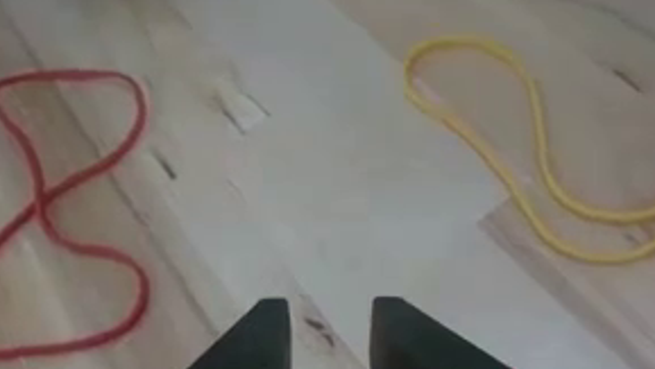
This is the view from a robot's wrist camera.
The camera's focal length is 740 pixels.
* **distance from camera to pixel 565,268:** 19.6 cm
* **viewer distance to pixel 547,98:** 22.6 cm
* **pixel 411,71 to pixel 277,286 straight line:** 8.4 cm
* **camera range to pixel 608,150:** 21.3 cm
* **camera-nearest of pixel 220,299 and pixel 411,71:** pixel 220,299
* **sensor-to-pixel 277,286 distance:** 20.5 cm
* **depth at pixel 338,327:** 19.6 cm
